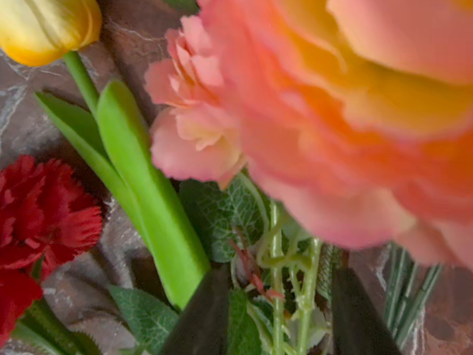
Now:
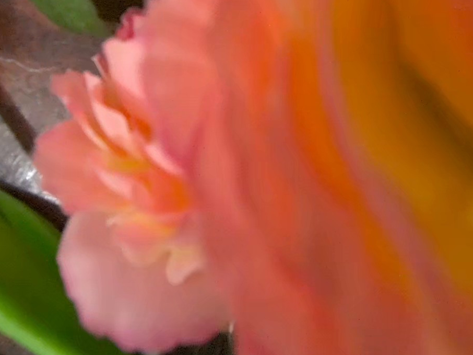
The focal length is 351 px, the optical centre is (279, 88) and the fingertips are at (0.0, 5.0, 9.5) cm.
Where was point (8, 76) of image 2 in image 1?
[129, 43]
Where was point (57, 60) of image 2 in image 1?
[164, 32]
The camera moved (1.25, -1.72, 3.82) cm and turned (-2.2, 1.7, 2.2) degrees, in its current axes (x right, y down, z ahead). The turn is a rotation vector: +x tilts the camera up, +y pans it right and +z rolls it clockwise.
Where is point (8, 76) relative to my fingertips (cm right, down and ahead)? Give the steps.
In image 1: (129, 43)
Lens distortion: small
Corrected for the turn = (129, 43) rotated by (2.2, -1.7, -2.2) degrees = (114, 35)
Shift in x = 114 - 8 = 106 px
Pixels from centre = 114 - 279 = -165 px
Depth = (focal length * move right - pixels from centre * move ahead) / shift = (351 * 1.25 - (-165) * 3.82) / 106 = (438.75 - (-630.3)) / 106 = 1069.05 / 106 = 10.1 cm
Right of the camera = (x - centre x) * depth / focal length = (8 - 279) * 10.1 / 351 = -7.8 cm
Down from the camera = (y - centre y) * depth / focal length = (76 - 88) * 10.1 / 351 = -0.3 cm
From the fingertips = (right, down, depth) - fingertips = (-7.8, -0.3, 10.1) - (0.0, 5.0, 9.5) = (-7.8, -5.3, 0.6) cm
Would closing now pinch that exact spot? no
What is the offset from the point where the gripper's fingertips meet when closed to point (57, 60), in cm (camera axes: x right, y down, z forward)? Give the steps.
In image 1: (164, 32)
Lens distortion: small
Corrected for the turn = (164, 32) rotated by (2.2, -1.7, -2.2) degrees = (149, 22)
Shift in x = 149 - 57 = 92 px
Pixels from centre = 149 - 279 = -130 px
Depth = (focal length * move right - pixels from centre * move ahead) / shift = (351 * 1.25 - (-130) * 3.82) / 92 = (438.75 - (-496.6)) / 92 = 935.35 / 92 = 10.2 cm
Right of the camera = (x - centre x) * depth / focal length = (57 - 279) * 10.2 / 351 = -6.5 cm
Down from the camera = (y - centre y) * depth / focal length = (60 - 88) * 10.2 / 351 = -0.8 cm
From the fingertips = (right, down, depth) - fingertips = (-6.5, -0.8, 10.2) - (0.0, 5.0, 9.5) = (-6.5, -5.8, 0.7) cm
Would closing now pinch that exact spot? no
